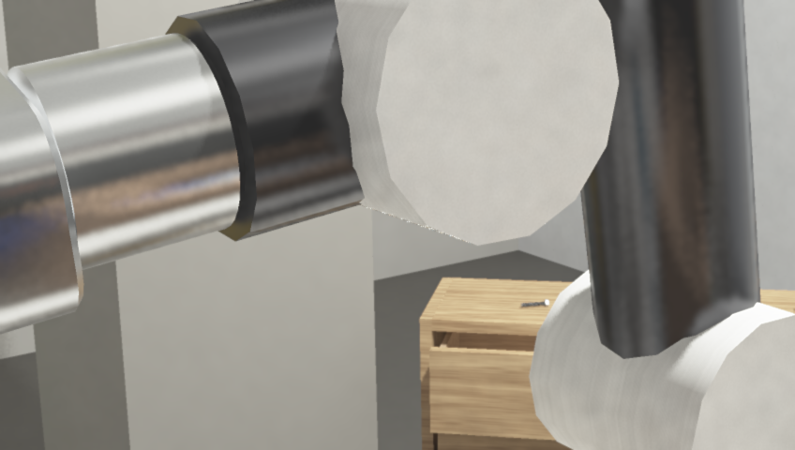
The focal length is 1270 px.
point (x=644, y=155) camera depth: 46.6 centimeters
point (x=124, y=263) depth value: 157.6 centimeters
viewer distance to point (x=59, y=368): 197.9 centimeters
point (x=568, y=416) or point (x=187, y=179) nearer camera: Point (x=187, y=179)
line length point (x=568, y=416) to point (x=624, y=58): 16.0 centimeters
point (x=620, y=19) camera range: 45.2 centimeters
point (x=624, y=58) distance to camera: 45.6 centimeters
